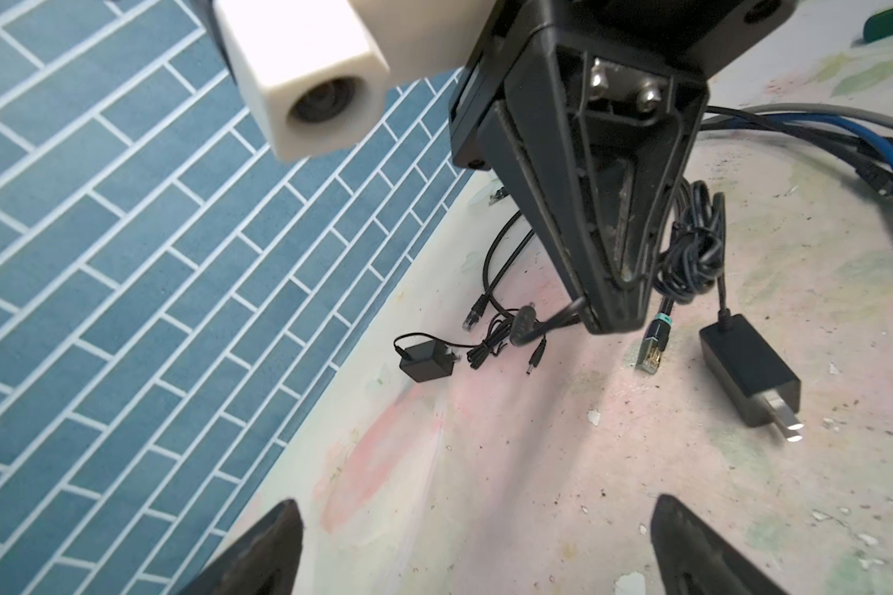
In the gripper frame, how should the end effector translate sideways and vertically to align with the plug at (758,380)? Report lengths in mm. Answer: 155 mm to the right; 31 mm down
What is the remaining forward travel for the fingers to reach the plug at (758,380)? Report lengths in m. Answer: 0.091 m
